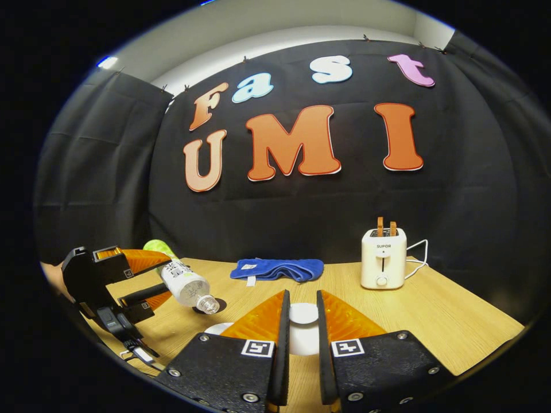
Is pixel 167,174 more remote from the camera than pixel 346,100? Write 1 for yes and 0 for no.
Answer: 1
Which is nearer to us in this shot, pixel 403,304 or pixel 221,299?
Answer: pixel 403,304
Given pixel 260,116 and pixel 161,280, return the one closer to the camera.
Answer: pixel 161,280
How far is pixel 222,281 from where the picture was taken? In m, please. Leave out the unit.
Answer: 0.584
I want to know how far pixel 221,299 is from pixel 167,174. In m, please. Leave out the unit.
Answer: 0.857
